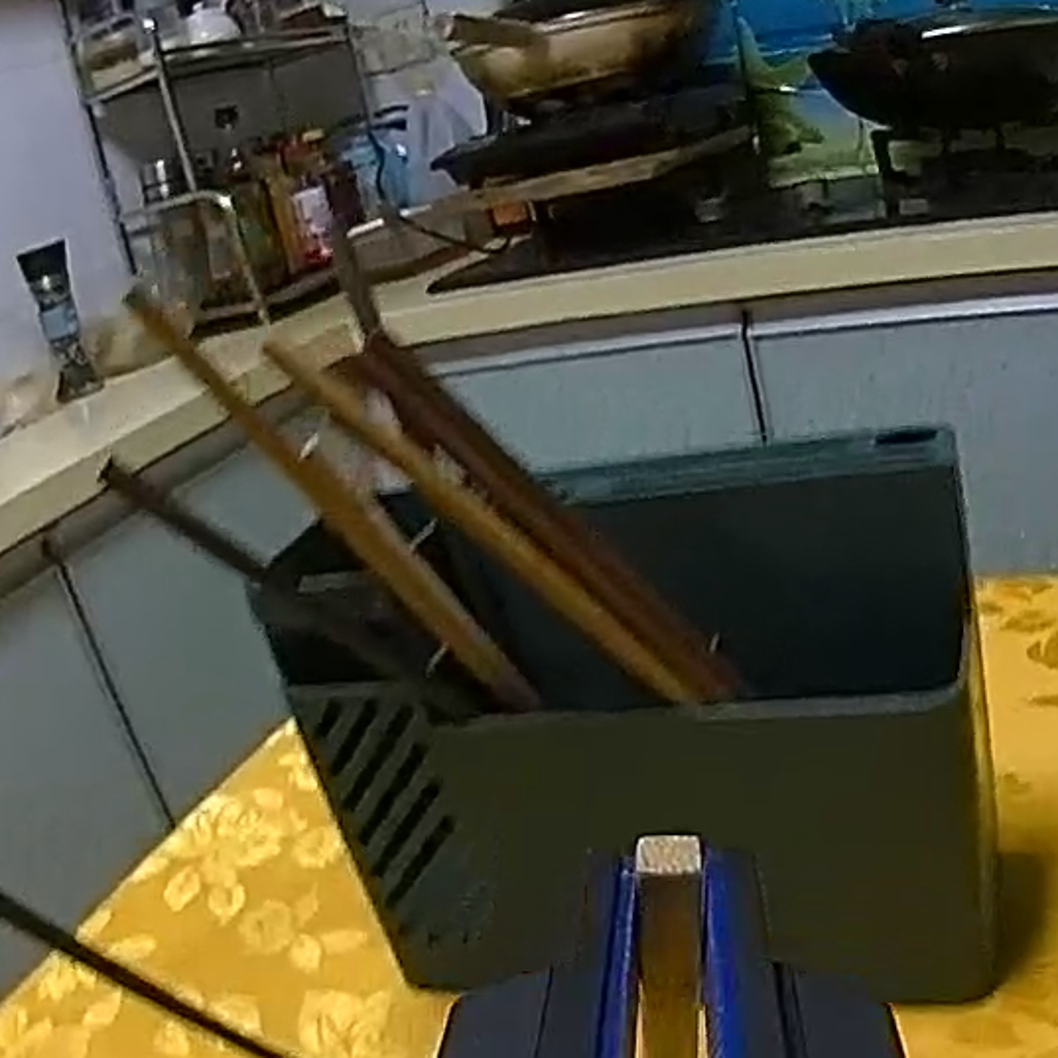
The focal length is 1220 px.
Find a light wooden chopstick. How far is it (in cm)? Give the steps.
Location: (345, 406)
Edges: (268, 341), (690, 703)
Size in pixels = √((690 - 268)² + (703 - 341)²) = 556 px
Physical size ≈ 14.6 cm
Distance = focal length × physical size / size in pixels = 1220 × 14.6 / 556 = 32.0 cm
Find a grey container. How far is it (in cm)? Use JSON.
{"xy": [816, 558], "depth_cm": 34.5}
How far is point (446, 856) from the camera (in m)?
0.378
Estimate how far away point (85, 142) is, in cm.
133.9
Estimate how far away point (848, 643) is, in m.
0.354
